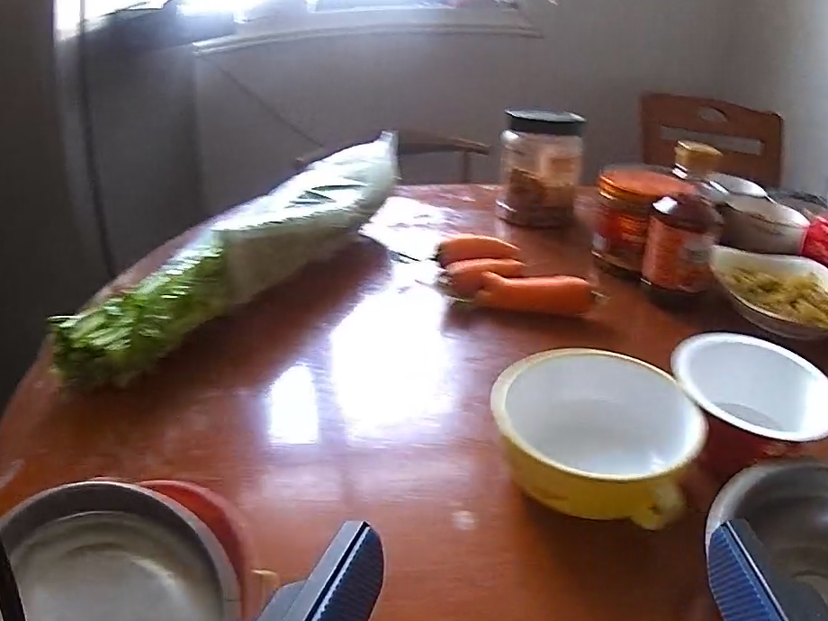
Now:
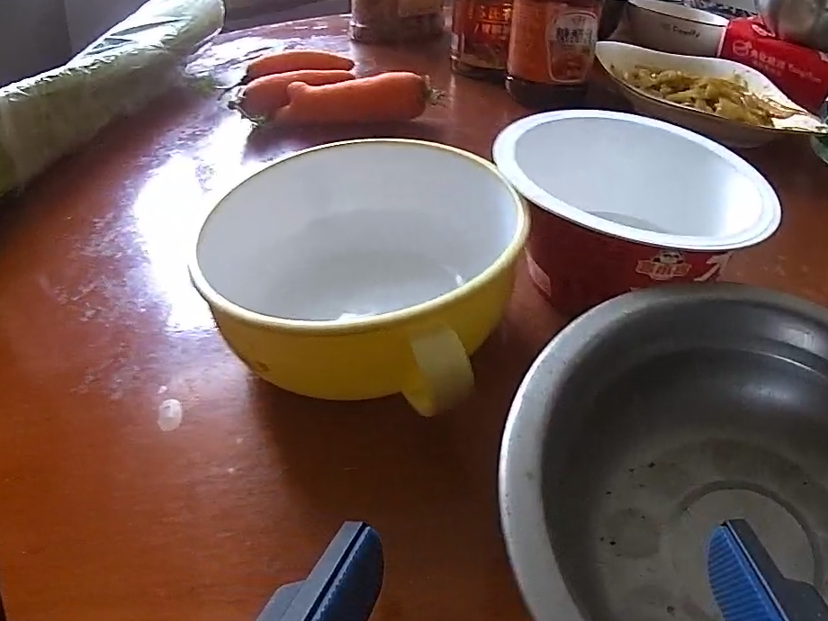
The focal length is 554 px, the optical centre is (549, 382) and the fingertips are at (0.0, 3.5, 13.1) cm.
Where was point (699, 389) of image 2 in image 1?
[793, 518]
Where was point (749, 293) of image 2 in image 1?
[823, 463]
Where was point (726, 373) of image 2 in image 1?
[807, 509]
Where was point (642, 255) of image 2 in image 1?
[761, 442]
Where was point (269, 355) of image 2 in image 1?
[570, 491]
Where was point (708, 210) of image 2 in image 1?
[800, 411]
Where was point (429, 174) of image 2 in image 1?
[630, 380]
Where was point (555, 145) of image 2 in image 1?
[705, 363]
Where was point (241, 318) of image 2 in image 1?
[552, 466]
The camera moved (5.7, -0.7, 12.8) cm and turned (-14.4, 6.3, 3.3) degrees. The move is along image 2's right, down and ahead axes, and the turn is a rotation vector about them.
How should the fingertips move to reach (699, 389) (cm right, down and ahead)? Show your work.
Same point in image 1: (793, 518)
Lens distortion: too large to triangulate
Depth ≈ 16.6 cm
Right of the camera = (x − centre x) × depth ÷ focal length = (699 − 549) × 16.6 ÷ 554 = 4.5 cm
Down from the camera = (y − centre y) × depth ÷ focal length = (389 − 382) × 16.6 ÷ 554 = 0.2 cm
Offset = (right, down, depth) − fingertips = (4.5, 0.2, 16.6) − (0.0, 3.5, 13.1) = (4.5, -3.3, 3.5) cm
Would closing now pinch that exact spot? no
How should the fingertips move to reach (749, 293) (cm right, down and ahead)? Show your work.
Same point in image 1: (823, 463)
Lens distortion: too large to triangulate
Depth ≈ 16.4 cm
Right of the camera ≈ 6.3 cm
Down from the camera ≈ -2.8 cm
Offset = (right, down, depth) − fingertips = (6.3, -2.8, 16.4) − (0.0, 3.5, 13.1) = (6.3, -6.3, 3.3) cm
Would closing now pinch that exact spot? no
